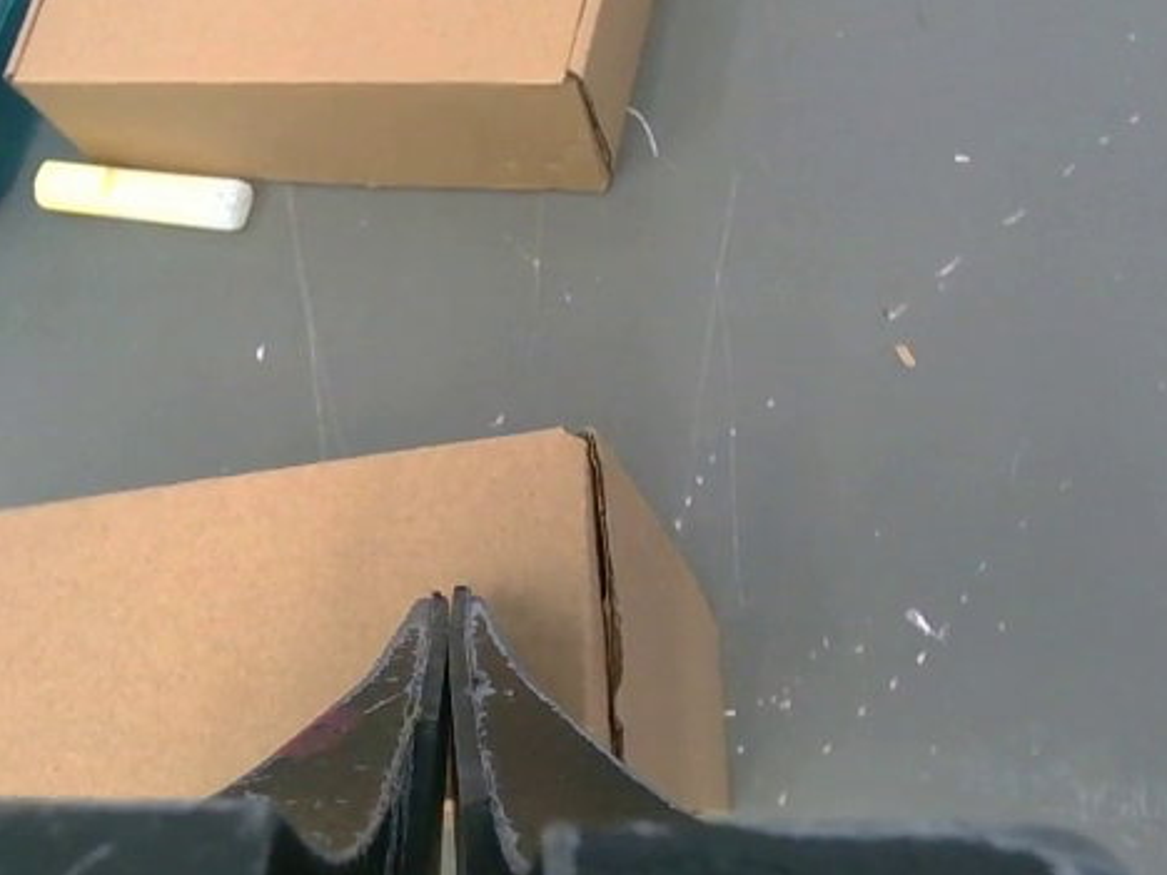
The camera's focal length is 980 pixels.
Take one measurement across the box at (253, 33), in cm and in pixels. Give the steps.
True span ≈ 26.8 cm
Opposite edges: (23, 33), (644, 33)
Span in the image = 644 - 23 = 621 px
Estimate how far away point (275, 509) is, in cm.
17.4
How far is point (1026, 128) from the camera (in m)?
0.335
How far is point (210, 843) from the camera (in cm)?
3.3
